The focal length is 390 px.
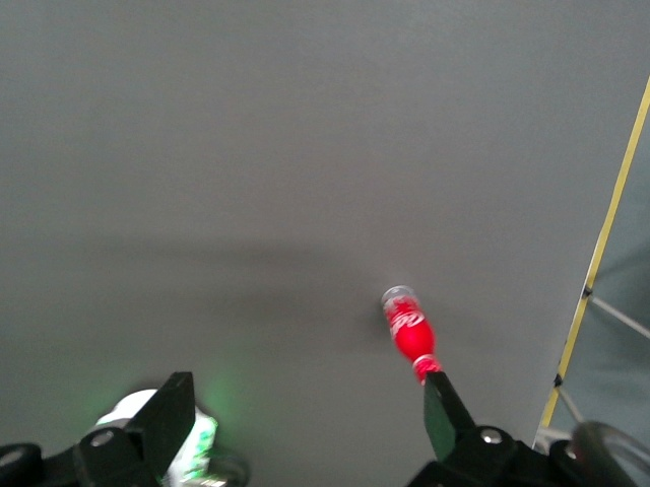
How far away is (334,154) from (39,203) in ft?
1.394

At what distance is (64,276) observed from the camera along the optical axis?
584 millimetres

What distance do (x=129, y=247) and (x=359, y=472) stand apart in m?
0.570

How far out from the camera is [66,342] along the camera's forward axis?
0.617 meters

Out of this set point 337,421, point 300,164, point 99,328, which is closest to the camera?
point 300,164

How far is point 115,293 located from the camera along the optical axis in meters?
0.593

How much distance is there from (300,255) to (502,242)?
1.019 feet

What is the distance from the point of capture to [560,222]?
59.4 centimetres

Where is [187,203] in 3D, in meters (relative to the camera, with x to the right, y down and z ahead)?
(-0.202, -0.058, 0.554)

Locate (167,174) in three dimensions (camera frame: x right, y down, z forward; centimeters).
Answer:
(-22.5, -9.7, 54.0)

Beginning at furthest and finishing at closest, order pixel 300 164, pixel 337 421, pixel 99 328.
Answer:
pixel 337 421
pixel 99 328
pixel 300 164

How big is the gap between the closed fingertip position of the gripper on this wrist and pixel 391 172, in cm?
44.0

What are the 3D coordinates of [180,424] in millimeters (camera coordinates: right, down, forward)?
(-51, 62, 132)

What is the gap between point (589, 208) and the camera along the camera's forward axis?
589 mm

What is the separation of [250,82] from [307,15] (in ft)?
0.357

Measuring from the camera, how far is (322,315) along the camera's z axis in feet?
2.049

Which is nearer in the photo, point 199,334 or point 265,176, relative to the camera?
point 265,176

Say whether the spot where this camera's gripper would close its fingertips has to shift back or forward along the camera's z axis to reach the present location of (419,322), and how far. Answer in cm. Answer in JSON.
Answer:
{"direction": "forward", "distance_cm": 34.4}

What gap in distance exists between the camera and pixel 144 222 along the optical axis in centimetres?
56.0

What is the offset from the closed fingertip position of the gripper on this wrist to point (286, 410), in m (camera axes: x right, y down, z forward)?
(-0.064, 0.236, 0.522)

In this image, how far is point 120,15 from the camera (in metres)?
0.476

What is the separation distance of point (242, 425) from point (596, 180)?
0.697m

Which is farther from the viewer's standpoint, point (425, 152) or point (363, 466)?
point (363, 466)

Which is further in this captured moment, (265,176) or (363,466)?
(363,466)

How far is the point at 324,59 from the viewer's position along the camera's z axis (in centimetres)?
50.3

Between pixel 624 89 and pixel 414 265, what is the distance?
37.5cm

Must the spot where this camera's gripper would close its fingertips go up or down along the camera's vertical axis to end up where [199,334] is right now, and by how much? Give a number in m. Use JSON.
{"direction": "down", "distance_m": 0.091}
